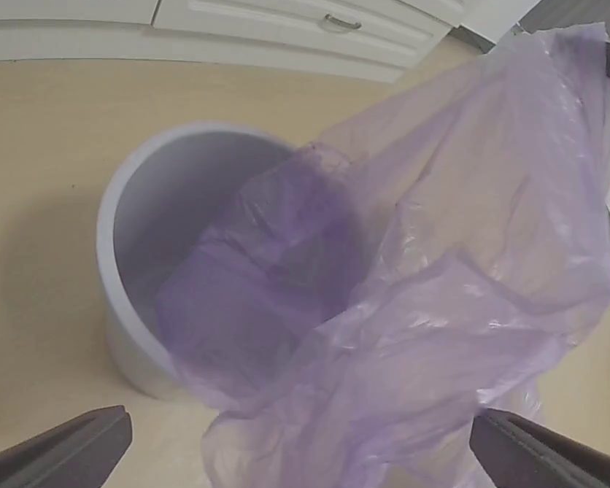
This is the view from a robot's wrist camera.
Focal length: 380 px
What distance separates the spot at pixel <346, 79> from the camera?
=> 96.8 cm.
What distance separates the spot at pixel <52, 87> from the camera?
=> 49.0 cm.
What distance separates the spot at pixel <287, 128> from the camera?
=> 73.4 cm.
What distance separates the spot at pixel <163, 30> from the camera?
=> 57.2 cm.
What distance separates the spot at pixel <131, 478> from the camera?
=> 33.8 cm.
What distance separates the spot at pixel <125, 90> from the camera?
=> 56.3 cm.
